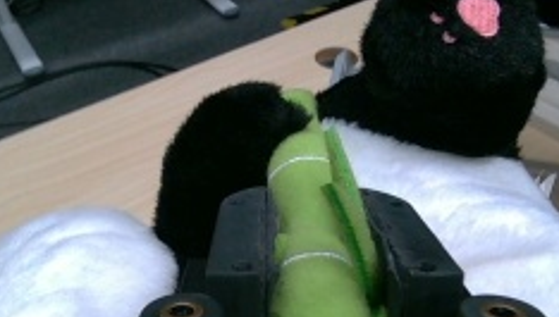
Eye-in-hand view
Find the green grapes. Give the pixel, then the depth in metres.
Green grapes not found.
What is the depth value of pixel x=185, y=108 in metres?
0.527 m.
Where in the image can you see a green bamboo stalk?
x=311, y=315
